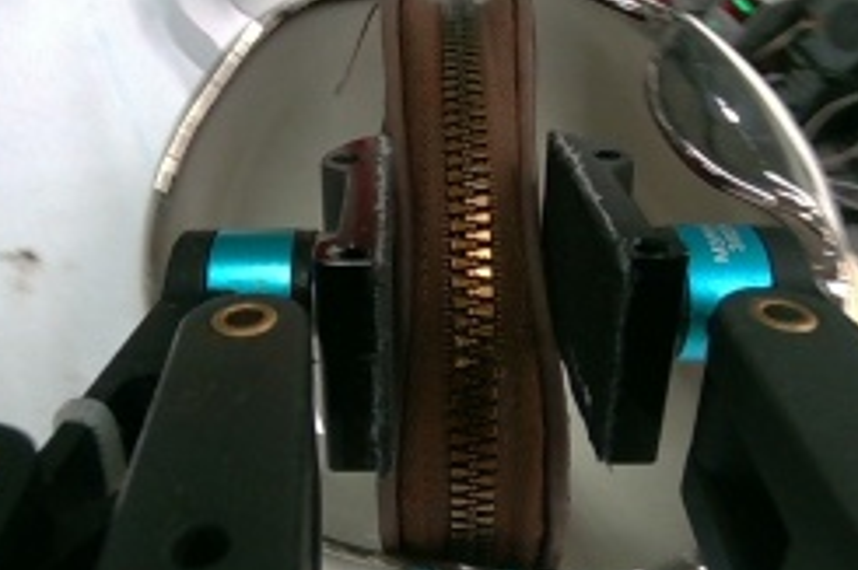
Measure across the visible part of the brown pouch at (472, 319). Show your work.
Actual span ≈ 8.0 cm
Edges: (472, 1), (472, 561)
Span in the image = 561 - 1 = 560 px
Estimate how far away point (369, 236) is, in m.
0.088
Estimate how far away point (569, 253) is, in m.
0.098
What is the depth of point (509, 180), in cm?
10.5
